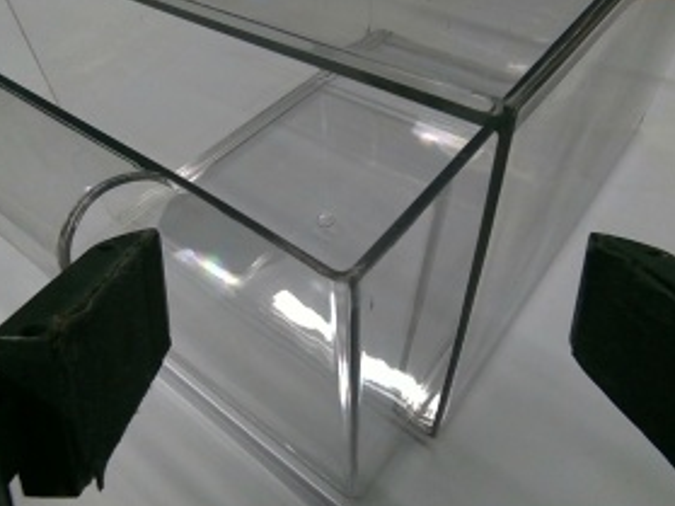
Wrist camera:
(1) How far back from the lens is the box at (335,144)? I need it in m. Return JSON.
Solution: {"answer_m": 0.249}
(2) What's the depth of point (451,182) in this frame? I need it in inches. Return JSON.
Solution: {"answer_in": 3.1}
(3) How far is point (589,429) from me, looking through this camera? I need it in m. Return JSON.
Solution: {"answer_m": 0.157}
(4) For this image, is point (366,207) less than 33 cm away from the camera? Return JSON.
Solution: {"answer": true}
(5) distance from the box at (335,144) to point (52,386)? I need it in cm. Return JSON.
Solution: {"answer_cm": 20.1}
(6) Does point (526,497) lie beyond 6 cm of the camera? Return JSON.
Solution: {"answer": true}
